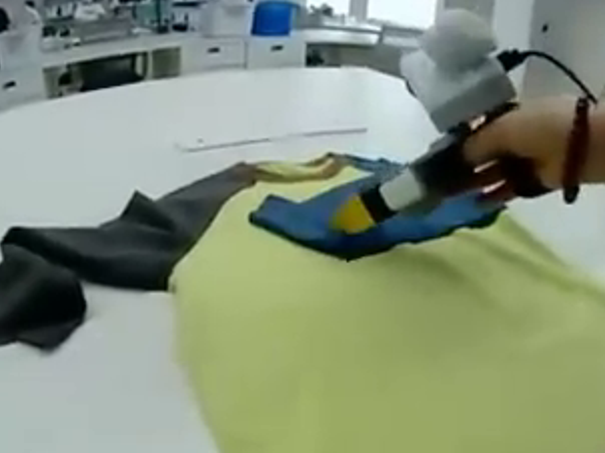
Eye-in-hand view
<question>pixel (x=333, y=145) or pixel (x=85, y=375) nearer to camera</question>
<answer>Pixel (x=85, y=375).</answer>
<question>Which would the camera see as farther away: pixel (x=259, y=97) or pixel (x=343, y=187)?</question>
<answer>Pixel (x=259, y=97).</answer>
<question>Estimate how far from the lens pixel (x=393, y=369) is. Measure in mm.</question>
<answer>236 mm.</answer>
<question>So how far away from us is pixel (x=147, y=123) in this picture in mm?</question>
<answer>673 mm.</answer>
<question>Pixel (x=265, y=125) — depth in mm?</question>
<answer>660 mm.</answer>
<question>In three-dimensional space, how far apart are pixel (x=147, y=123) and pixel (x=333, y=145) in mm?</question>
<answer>322 mm.</answer>
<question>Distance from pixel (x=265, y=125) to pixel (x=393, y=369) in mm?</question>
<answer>503 mm.</answer>
